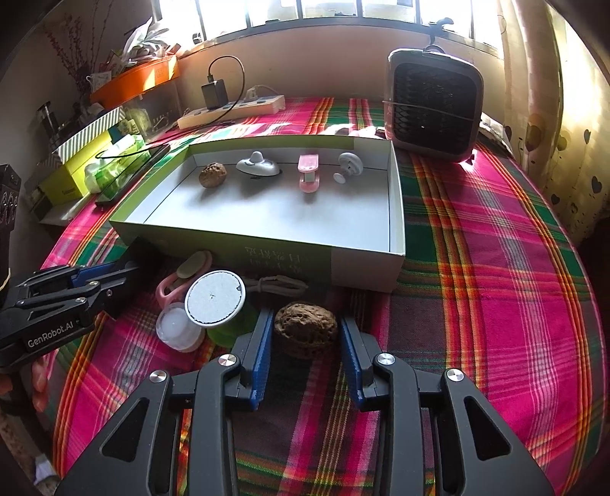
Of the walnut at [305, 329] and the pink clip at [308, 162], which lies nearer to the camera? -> the walnut
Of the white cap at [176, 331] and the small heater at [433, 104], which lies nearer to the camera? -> the white cap
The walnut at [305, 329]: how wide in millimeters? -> 30 millimetres
